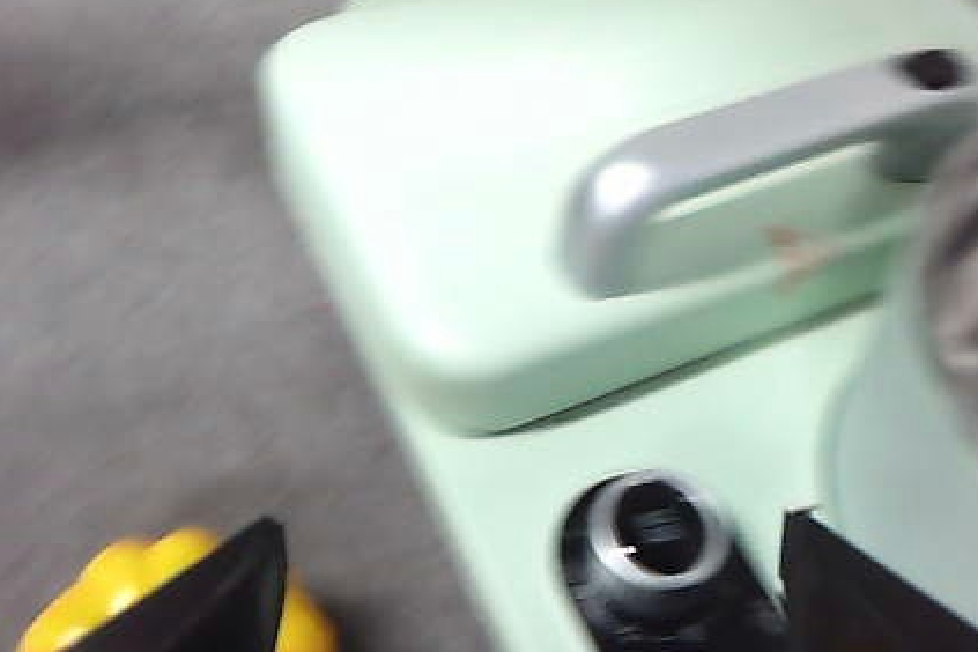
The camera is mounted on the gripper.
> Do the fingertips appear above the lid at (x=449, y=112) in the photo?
No.
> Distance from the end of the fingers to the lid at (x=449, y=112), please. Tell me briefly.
Roughly 23.5 centimetres.
